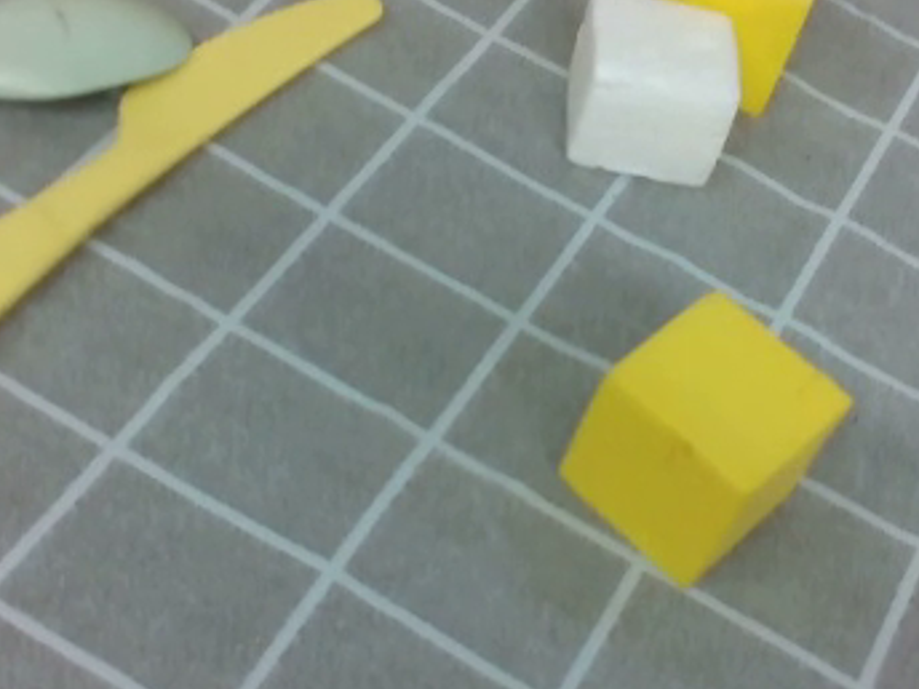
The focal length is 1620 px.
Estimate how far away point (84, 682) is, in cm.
28.1
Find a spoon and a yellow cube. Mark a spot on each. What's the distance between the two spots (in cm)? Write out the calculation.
Spoon: pixel (52, 38), depth ~ 35.7 cm
Yellow cube: pixel (706, 425), depth ~ 29.8 cm
Gap across the image ~ 15.9 cm
Depth gap = 35.7 - 29.8 = 5.9 cm
Distance = sqrt(gap across the image**2 + depth gap**2) = sqrt(15.9**2 + 5.9**2) = 17.0 cm
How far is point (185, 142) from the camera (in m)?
0.355
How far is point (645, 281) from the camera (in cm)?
36.6
